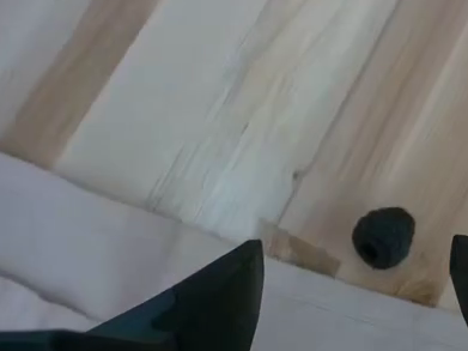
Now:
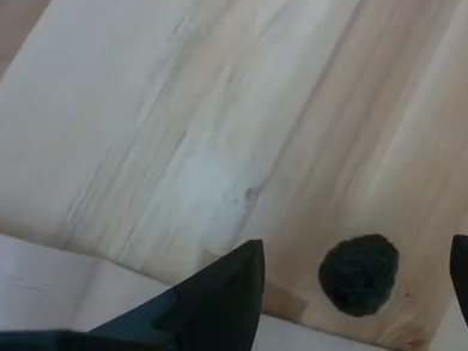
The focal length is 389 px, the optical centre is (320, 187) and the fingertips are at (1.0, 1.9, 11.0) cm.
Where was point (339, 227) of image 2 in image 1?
[368, 200]
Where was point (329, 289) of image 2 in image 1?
[360, 248]
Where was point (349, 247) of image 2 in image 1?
[377, 216]
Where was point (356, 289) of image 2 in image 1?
[381, 248]
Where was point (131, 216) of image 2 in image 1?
[204, 190]
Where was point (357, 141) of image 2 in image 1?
[382, 136]
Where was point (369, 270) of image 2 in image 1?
[391, 234]
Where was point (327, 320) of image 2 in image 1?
[357, 274]
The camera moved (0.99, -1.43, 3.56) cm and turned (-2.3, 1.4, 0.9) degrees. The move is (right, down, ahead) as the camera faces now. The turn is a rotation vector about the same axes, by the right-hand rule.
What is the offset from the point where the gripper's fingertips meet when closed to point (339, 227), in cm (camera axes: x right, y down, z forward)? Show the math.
Match in image 1: (368, 200)
Lens distortion: small
With the camera's turn undone = (368, 200) rotated by (2.3, -1.4, -0.9) degrees = (358, 184)
Disparity in y = 184 - 227 = -43 px
Pixels from centre = 184 - 187 = -3 px
Depth = (focal length * move down - pixels from centre * move ahead) / disparity = (389 * (-1.43) - (-3) * 3.56) / (-43) = (-556.27 - (-10.68)) / (-43) = -545.59 / (-43) = 12.7 cm
Right of the camera = (x - centre x) * depth / focal length = (339 - 320) * 12.7 / 389 = 0.6 cm
Down from the camera = (y - centre y) * depth / focal length = (227 - 187) * 12.7 / 389 = 1.3 cm
From the fingertips = (right, down, depth) - fingertips = (0.6, 1.3, 12.7) - (1.0, 1.9, 11.0) = (-0.4, -0.6, 1.7) cm
Between the fingers? no
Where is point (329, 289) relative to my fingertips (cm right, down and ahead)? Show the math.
Match in image 1: (360, 248)
Lens distortion: small
With the camera's turn undone = (360, 248) rotated by (2.3, -1.4, -0.9) degrees = (351, 231)
Disparity in y = 231 - 289 = -58 px
Pixels from centre = 231 - 187 = 44 px
Depth = (focal length * move down - pixels from centre * move ahead) / disparity = (389 * (-1.43) - 44 * 3.56) / (-58) = (-556.27 - 156.64) / (-58) = -712.91 / (-58) = 12.3 cm
Right of the camera = (x - centre x) * depth / focal length = (329 - 320) * 12.3 / 389 = 0.3 cm
Down from the camera = (y - centre y) * depth / focal length = (289 - 187) * 12.3 / 389 = 3.2 cm
From the fingertips = (right, down, depth) - fingertips = (0.3, 3.2, 12.3) - (1.0, 1.9, 11.0) = (-0.7, 1.3, 1.3) cm
Between the fingers? maybe
